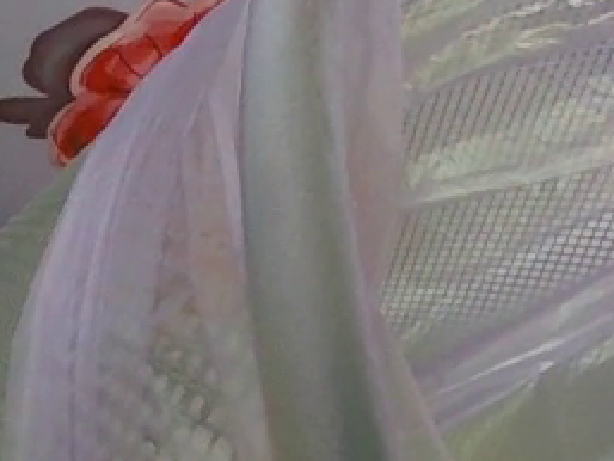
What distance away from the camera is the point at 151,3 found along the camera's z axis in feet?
1.05

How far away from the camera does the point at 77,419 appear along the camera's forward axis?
0.361 feet

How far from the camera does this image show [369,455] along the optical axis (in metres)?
0.08

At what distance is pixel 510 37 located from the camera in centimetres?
25.1

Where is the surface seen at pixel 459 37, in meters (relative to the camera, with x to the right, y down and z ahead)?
(0.040, -0.050, 0.245)

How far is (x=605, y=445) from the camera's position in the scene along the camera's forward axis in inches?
11.15

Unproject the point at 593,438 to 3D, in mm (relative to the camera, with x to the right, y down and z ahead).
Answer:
(89, 64, 284)

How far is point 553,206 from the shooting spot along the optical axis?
0.889 ft

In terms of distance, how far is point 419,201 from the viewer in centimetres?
26.5

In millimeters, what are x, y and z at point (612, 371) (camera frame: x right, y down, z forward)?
(94, 43, 280)

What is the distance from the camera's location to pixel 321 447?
84 millimetres

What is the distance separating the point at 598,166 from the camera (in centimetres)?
26.8
